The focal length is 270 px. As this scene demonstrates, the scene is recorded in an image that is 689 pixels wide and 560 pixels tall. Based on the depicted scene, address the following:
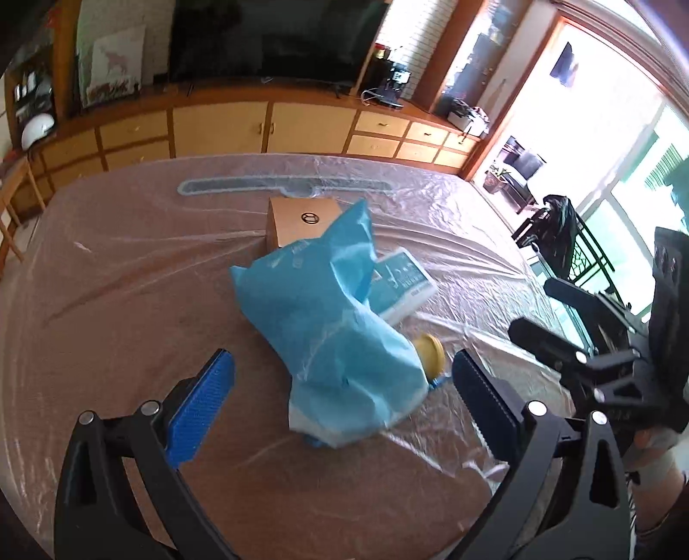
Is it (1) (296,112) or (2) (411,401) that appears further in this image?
(1) (296,112)

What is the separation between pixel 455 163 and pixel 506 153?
1.06m

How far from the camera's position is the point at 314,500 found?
12.4 cm

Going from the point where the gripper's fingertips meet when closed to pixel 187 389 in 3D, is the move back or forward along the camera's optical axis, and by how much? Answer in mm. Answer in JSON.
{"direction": "back", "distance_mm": 57}

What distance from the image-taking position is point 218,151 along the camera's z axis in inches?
51.92

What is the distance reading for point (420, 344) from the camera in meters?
0.18

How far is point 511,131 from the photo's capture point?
1913 mm

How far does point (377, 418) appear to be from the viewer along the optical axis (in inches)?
5.06

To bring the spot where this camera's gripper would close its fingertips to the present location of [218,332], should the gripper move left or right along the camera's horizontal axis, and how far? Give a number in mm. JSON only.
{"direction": "left", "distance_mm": 86}

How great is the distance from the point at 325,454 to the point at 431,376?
92mm

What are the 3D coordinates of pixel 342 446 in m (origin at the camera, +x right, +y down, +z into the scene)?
(0.001, 0.109, 0.150)

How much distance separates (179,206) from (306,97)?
57.49 inches

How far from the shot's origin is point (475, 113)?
5.602 feet

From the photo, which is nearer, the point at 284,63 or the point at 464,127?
the point at 284,63

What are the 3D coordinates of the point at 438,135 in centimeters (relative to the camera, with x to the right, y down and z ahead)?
(81.4, -121.6, 186.2)

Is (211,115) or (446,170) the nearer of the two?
(211,115)

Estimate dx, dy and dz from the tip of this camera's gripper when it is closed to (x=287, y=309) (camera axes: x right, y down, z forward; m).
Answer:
(-0.027, -0.021, 0.003)

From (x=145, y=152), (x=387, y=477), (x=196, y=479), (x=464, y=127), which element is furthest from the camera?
(x=464, y=127)

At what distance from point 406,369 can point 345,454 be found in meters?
0.07

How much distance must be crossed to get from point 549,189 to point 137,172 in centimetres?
312.8

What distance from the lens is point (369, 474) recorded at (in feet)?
0.47

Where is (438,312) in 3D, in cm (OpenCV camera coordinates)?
(9.3, 3.0, 23.8)

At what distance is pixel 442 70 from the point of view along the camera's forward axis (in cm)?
160.5

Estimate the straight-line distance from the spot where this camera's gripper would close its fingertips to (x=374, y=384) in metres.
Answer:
0.03

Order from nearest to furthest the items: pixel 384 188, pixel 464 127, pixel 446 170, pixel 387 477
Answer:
1. pixel 387 477
2. pixel 384 188
3. pixel 464 127
4. pixel 446 170

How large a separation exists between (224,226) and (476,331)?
0.27 m

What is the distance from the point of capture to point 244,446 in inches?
5.25
